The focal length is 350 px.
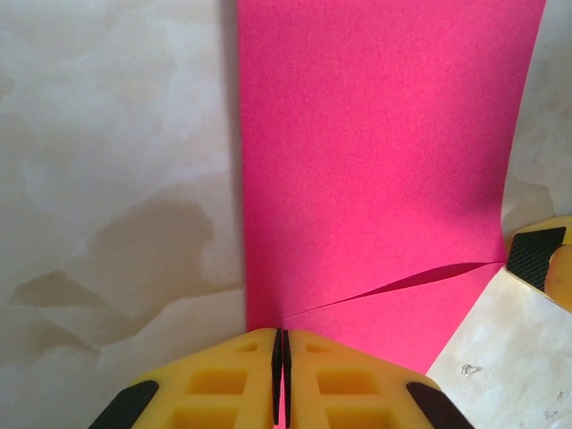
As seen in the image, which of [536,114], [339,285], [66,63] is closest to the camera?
[66,63]

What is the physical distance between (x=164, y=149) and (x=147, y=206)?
0.041 feet

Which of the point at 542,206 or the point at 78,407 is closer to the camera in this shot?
the point at 78,407

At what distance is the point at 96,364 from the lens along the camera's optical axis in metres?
0.077

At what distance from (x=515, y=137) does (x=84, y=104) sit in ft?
0.422

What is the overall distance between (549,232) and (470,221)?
0.103 feet

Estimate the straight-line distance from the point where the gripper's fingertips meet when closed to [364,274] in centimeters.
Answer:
3.0

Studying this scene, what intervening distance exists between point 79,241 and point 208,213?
0.088 feet

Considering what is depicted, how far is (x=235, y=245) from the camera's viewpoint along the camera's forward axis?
0.276 feet

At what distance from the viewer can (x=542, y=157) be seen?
127 millimetres

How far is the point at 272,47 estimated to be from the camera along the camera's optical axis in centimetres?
7.6

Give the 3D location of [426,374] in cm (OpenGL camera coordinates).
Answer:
(5.3, -5.6, -12.5)

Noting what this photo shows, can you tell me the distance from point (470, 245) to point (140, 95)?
11.0 cm

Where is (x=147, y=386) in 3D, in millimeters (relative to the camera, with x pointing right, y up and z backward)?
(-24, -30, -62)

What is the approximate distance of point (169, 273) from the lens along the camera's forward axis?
79 millimetres

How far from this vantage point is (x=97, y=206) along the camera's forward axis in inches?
2.77

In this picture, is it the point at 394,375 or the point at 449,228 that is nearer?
the point at 394,375

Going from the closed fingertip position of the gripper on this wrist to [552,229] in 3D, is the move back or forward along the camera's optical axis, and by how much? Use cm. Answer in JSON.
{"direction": "forward", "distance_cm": 2.8}

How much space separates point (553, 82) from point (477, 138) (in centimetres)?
4.3

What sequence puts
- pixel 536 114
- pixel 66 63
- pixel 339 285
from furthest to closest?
pixel 536 114
pixel 339 285
pixel 66 63

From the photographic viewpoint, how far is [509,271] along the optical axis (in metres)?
0.126

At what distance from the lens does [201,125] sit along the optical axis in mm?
75

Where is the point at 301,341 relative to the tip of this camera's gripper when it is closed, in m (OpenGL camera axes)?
(0.004, 0.006, 0.013)

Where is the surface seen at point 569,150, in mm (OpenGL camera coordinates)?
(111, 26, -133)

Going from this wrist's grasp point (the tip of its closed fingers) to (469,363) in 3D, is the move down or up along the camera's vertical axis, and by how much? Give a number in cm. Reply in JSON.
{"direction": "down", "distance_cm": 2.2}

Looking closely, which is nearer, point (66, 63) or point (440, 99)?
point (66, 63)

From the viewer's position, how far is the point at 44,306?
7.0 cm
